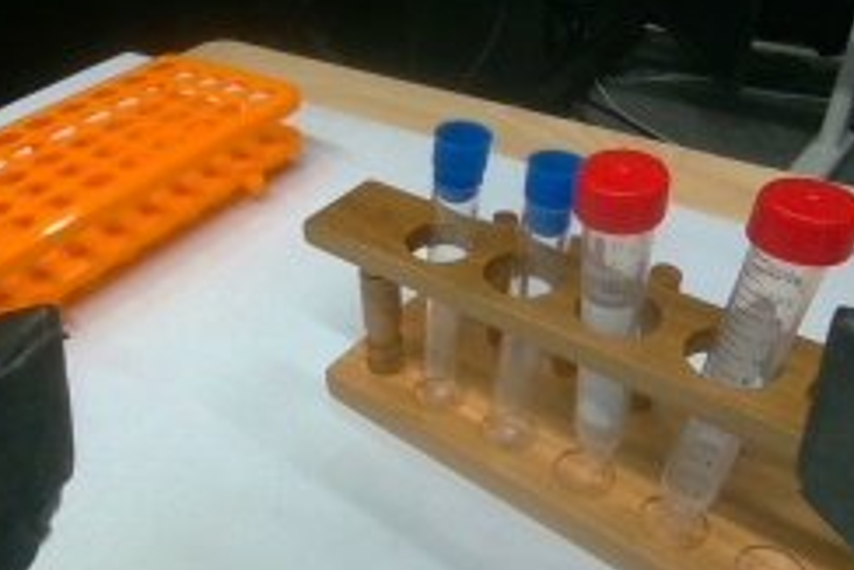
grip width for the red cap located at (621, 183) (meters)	0.02
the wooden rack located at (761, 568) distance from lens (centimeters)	22
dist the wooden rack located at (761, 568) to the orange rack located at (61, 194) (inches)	13
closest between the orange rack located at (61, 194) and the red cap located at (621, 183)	red cap
